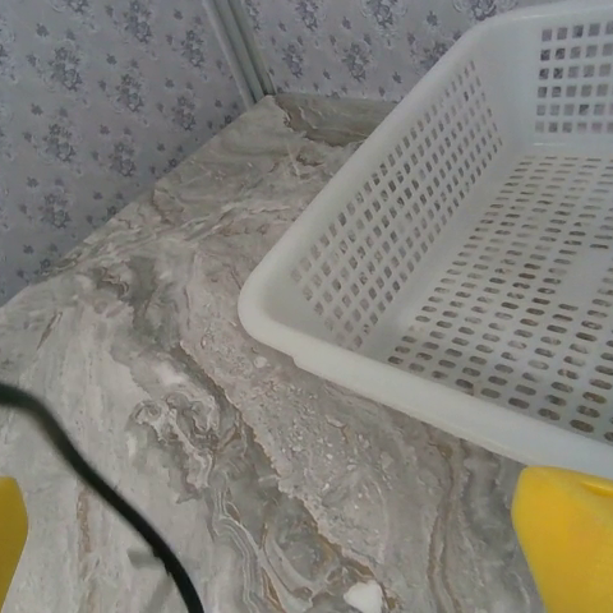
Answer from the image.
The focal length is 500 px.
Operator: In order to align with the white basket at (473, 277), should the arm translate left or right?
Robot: right
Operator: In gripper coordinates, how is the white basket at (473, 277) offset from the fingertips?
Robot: right by 0.148 meters, down by 0.059 meters and forward by 0.257 meters
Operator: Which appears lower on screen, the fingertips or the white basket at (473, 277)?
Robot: the fingertips
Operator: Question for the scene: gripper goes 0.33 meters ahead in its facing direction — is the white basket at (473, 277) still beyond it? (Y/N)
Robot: N
